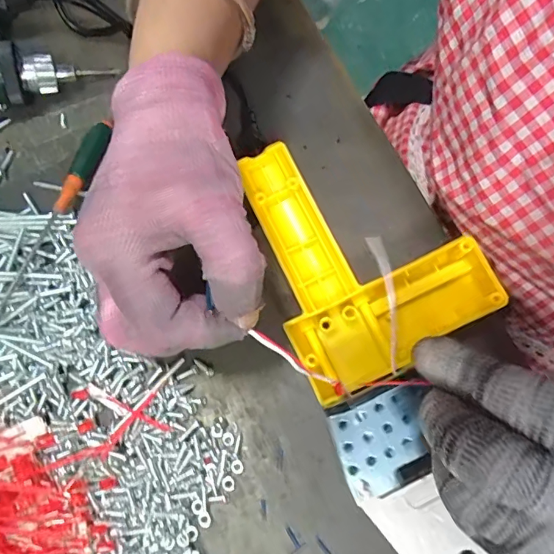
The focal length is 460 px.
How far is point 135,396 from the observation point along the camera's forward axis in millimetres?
267

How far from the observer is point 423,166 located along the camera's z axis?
350 mm

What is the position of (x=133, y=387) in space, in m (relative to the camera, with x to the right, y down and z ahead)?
(-0.084, 0.064, 0.270)

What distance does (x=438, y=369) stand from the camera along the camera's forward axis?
191 mm

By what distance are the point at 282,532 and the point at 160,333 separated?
0.135 meters

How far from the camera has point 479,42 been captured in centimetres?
22.3

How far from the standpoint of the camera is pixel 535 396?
16.0 cm

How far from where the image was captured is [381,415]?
233mm

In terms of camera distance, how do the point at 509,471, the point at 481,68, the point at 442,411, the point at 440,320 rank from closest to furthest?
the point at 509,471 → the point at 442,411 → the point at 481,68 → the point at 440,320

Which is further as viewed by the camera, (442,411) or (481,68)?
(481,68)

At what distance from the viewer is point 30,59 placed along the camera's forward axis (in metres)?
0.332

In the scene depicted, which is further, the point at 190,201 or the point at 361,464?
the point at 361,464

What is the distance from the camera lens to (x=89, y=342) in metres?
0.279

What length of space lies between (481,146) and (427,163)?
11.1cm

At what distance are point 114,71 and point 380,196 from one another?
0.748 ft

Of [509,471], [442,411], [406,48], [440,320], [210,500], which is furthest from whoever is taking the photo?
[406,48]

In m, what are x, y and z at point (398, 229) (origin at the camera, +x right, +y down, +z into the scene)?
(0.079, -0.031, 0.299)

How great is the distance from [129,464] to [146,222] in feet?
0.469

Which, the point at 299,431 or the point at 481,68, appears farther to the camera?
the point at 299,431

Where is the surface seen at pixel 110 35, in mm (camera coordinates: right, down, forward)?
(-133, -194, 371)

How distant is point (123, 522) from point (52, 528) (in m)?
0.034

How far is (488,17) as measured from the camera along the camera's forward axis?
8.59 inches

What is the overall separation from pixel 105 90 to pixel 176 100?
0.192 metres
